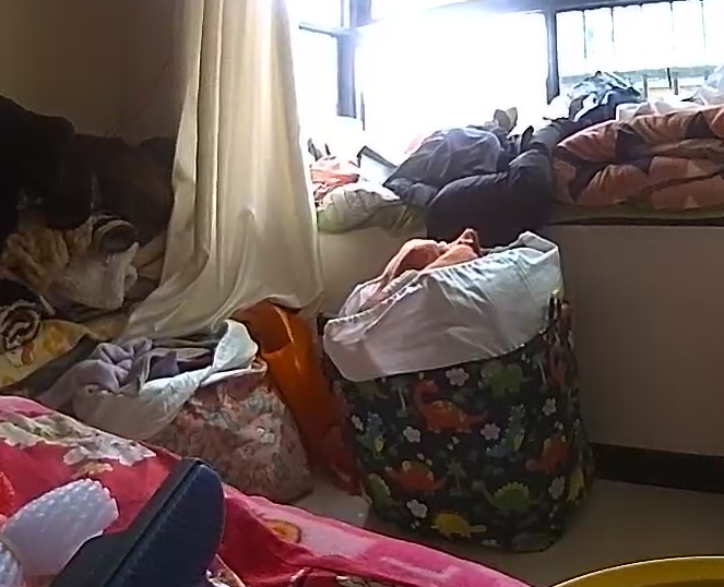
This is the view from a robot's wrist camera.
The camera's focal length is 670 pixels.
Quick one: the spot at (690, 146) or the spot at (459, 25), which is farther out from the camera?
spot at (459, 25)
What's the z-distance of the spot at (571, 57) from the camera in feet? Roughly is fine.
7
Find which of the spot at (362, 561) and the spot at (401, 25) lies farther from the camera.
spot at (401, 25)
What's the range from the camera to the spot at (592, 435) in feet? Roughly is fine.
5
